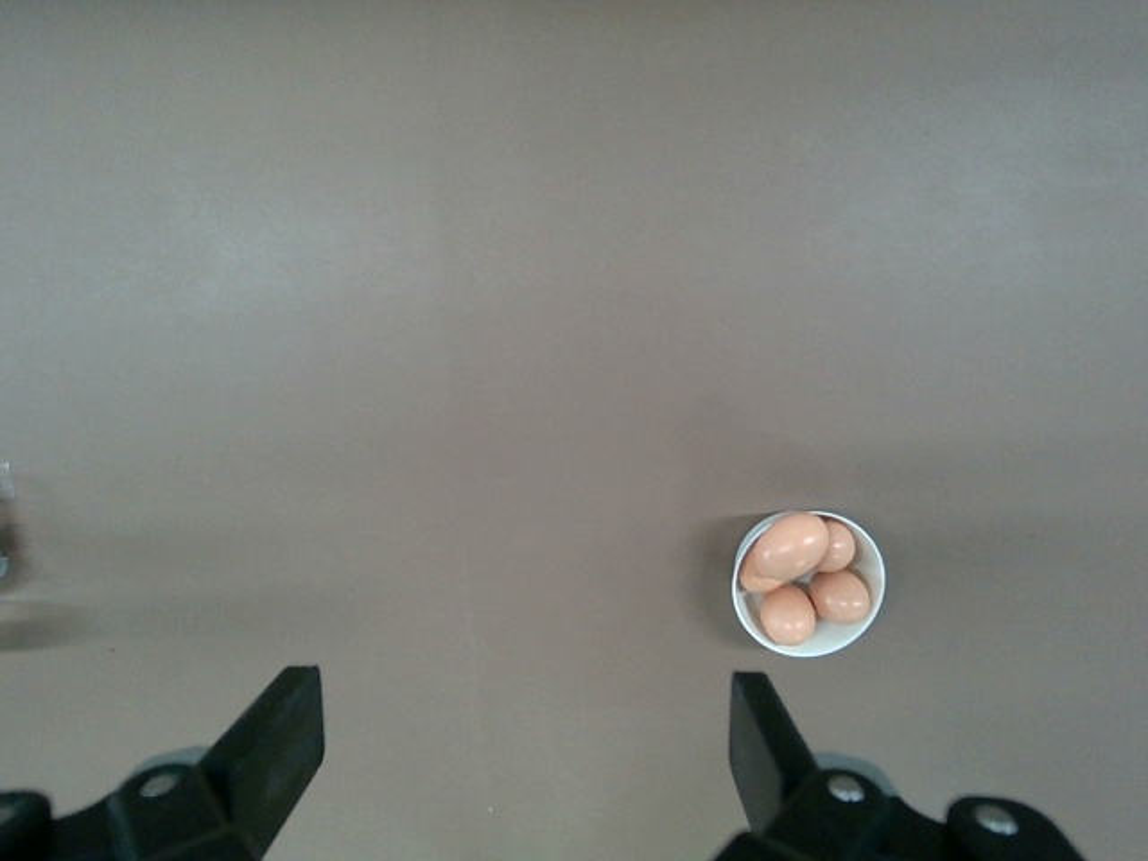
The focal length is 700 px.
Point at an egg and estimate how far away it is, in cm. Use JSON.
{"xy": [838, 592], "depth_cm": 53.8}
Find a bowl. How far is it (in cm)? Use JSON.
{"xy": [831, 637], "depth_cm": 54.9}
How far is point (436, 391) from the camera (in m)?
0.560
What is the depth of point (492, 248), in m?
0.542
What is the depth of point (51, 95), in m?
0.527
